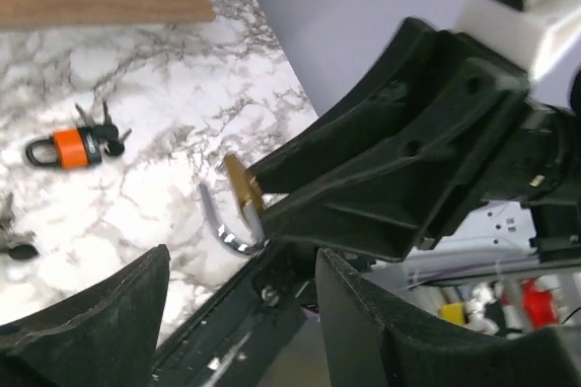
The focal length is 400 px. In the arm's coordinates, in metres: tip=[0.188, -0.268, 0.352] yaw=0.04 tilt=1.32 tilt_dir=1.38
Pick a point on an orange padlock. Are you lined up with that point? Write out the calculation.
Orange padlock: pixel (75, 147)
Going straight down, the gripper lands at: (27, 317)
Gap right in the picture ≈ 0.008 m
Gap up in the picture ≈ 0.180 m
Picture right, in the arm's axes = (cos(yaw), sin(yaw)) = (cos(0.04), sin(0.04)) = (0.999, 0.040)
Picture up, in the arm's axes = (-sin(yaw), cos(yaw)) = (-0.040, 0.999)
Move = gap right * picture right + gap up * picture up = 0.008 * (0.999, 0.040) + 0.180 * (-0.040, 0.999) = (0.001, 0.180) m
New position = tip + move = (0.188, -0.268) + (0.001, 0.180) = (0.189, -0.088) m
Length of the move = sqrt(0.001^2 + 0.180^2) = 0.180 m
Lined up (within 0.02 m)? 0.180 >= 0.02, so no
